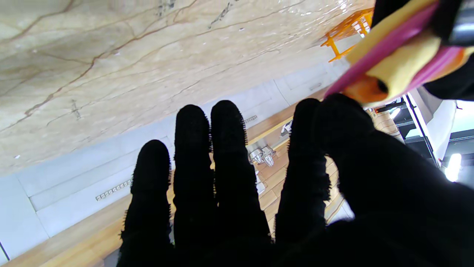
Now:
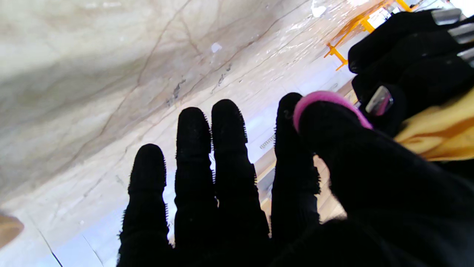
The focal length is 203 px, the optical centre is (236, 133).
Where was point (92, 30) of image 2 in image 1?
out of view
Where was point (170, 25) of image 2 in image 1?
out of view
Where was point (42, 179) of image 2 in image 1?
out of view
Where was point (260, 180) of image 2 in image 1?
hidden
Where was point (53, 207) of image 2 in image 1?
out of view
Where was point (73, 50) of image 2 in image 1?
out of view
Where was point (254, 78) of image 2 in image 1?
[255, 34]
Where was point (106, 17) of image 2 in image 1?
out of view
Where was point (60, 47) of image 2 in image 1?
out of view
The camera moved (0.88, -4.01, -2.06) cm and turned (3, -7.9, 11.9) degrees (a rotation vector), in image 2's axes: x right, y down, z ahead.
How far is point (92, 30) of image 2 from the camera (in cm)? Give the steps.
Match in image 1: out of view, so can't triangulate
Estimated depth ≈ 7.5 cm
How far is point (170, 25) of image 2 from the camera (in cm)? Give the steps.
Match in image 1: out of view, so can't triangulate
Estimated depth ≈ 9.8 cm
